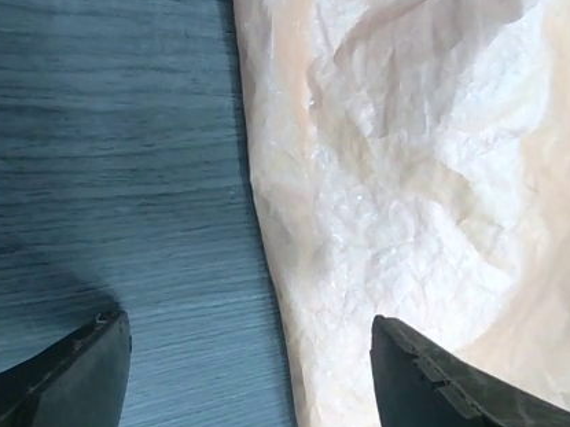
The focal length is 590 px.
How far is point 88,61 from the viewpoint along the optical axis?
11.2cm

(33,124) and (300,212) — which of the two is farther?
(300,212)

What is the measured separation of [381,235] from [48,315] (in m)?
0.093

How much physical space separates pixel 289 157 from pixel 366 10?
38mm

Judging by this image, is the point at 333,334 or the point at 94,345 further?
the point at 333,334

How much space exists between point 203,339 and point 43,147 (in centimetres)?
7.5

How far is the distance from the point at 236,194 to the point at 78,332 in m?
0.051

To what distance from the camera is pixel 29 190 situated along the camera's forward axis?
0.117 meters

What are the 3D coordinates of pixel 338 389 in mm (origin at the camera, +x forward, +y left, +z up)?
(201, -18, -60)

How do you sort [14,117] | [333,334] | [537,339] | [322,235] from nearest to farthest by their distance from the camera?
[14,117] → [322,235] → [333,334] → [537,339]

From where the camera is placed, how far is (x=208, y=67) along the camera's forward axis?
127mm

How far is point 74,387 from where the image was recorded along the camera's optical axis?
10.3 cm

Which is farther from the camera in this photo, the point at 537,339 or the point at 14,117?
the point at 537,339

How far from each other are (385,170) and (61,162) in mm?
84

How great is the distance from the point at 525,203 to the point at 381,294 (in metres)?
0.059

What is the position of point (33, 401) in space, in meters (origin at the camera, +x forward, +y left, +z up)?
(0.084, 0.037, -0.028)

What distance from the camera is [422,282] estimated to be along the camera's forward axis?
0.634 feet

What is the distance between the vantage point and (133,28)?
114 millimetres

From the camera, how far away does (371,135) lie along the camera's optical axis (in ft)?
0.506

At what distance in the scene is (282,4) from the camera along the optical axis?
12.4 centimetres

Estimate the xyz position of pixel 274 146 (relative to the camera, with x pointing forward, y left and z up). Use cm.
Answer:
(14.1, 0.3, 1.6)

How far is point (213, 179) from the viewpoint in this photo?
0.464 ft

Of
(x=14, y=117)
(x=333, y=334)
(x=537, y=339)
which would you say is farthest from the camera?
(x=537, y=339)
